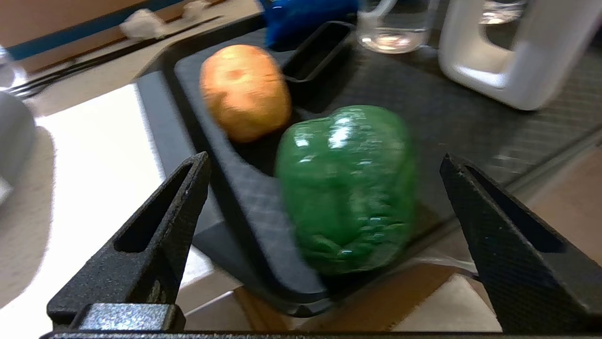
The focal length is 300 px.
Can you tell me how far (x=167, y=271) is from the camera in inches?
3.21

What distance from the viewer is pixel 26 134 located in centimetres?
25.2

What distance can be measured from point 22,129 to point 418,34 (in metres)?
0.357

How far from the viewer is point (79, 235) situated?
21.8cm

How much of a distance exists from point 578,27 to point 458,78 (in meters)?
0.079

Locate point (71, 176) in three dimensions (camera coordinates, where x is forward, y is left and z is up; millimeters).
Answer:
(249, 189, -6)

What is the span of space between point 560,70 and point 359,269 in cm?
20.6

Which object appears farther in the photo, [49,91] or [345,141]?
[49,91]

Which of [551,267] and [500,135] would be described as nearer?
[551,267]

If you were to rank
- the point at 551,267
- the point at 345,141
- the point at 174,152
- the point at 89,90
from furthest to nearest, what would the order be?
the point at 89,90 → the point at 174,152 → the point at 345,141 → the point at 551,267

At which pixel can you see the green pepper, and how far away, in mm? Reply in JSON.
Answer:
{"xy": [346, 188], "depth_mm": 141}

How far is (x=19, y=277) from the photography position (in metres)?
0.202

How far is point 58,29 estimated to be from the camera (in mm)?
323

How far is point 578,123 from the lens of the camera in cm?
23.0

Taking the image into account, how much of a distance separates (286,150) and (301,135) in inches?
0.44

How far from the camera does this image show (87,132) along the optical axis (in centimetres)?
27.7

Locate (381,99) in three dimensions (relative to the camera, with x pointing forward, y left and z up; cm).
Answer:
(26.2, -6.8, 6.0)

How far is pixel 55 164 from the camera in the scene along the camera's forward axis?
0.258 metres
